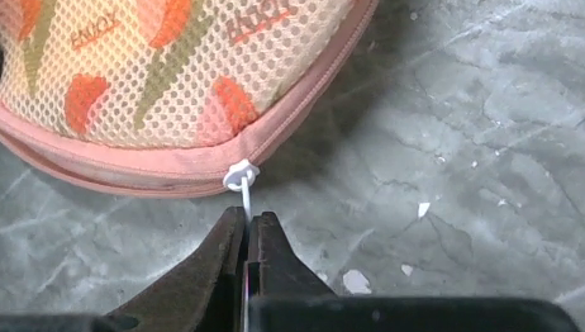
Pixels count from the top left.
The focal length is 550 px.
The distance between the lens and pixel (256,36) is 14.5 centimetres.
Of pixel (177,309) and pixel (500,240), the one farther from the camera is pixel (500,240).
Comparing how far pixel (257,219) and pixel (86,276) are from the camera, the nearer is pixel (257,219).
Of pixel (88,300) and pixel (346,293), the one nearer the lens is pixel (346,293).
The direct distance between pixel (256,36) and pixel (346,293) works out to 7.8 centimetres.
